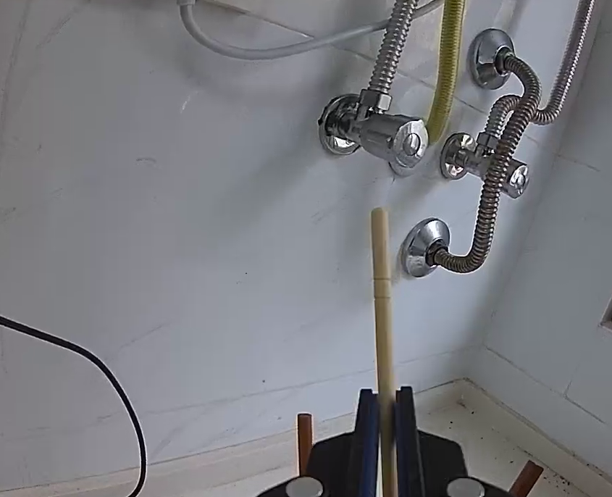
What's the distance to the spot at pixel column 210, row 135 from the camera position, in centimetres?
28 cm.
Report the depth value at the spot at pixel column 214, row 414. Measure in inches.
15 in.
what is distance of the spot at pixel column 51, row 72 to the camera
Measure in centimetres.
21 cm.
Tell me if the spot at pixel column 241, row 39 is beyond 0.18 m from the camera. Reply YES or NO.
YES.
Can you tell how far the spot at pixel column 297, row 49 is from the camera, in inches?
10 in.
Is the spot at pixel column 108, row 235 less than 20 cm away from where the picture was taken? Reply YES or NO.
NO.
